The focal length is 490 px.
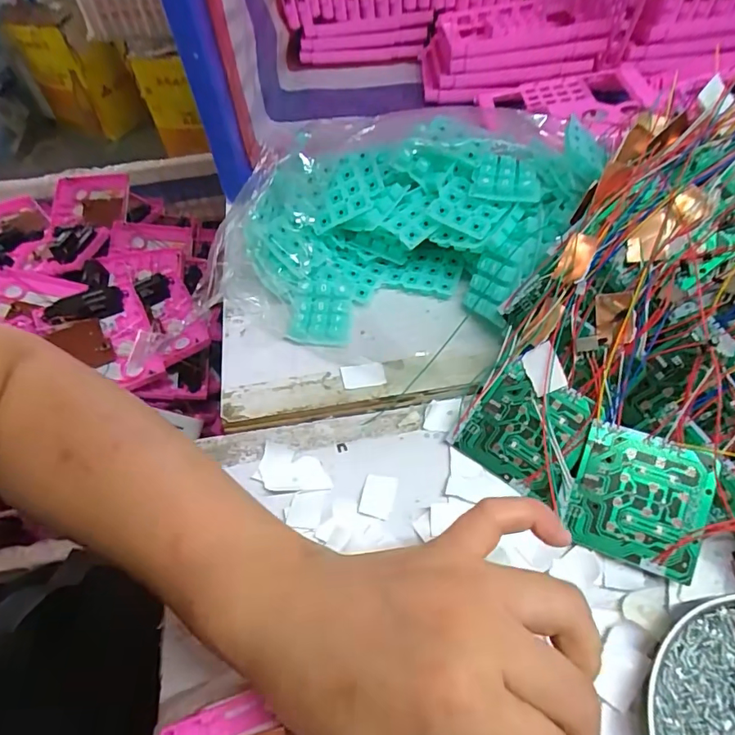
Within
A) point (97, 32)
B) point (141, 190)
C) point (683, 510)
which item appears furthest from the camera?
point (97, 32)

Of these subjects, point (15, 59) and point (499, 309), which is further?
point (15, 59)

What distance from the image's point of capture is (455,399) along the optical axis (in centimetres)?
35.3

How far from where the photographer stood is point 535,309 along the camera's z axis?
0.319 m

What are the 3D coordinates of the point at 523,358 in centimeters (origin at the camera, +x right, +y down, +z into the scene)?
(10.2, -0.6, 31.9)

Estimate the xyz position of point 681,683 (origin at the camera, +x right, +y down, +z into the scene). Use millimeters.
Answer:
(154, 154, 239)

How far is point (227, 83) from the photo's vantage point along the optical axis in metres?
0.430

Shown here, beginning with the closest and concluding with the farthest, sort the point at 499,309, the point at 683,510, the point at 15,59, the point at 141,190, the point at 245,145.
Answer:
the point at 683,510 → the point at 499,309 → the point at 245,145 → the point at 141,190 → the point at 15,59

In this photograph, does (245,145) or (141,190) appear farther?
(141,190)

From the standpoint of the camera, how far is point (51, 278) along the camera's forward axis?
730mm

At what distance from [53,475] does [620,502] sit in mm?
301

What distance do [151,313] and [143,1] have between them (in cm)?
102.3

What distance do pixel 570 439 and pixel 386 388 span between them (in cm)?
12.4

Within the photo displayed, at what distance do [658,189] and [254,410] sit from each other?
0.950ft

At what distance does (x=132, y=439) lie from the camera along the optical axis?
0.248m

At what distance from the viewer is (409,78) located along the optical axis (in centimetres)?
62.0

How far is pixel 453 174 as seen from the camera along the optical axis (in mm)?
379

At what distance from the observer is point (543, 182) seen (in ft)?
1.202

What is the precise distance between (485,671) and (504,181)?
318 millimetres

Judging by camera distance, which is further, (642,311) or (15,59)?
(15,59)

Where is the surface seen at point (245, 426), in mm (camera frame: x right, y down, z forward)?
(-86, 41, 345)

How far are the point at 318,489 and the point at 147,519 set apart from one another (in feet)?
0.408

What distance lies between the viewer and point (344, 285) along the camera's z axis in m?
0.395
